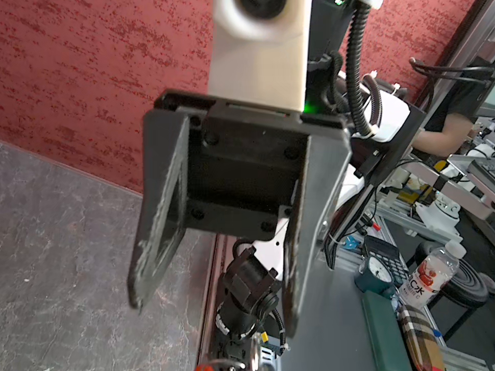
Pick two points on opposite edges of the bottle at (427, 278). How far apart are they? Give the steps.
Real size ≈ 17.8 cm
Endpoints: (406, 302), (461, 243)
Size in the image = √((461 - 406)² + (302 - 243)²) = 81 px
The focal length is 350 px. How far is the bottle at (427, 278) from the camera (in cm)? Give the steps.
Depth = focal length · real size / size in the image = 350 · 17.8 / 81 = 76.9 cm
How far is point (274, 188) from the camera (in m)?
0.186
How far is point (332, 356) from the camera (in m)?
0.644
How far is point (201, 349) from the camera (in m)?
0.547
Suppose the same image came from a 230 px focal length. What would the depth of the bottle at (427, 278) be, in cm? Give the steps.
Depth = focal length · real size / size in the image = 230 · 17.8 / 81 = 50.5 cm
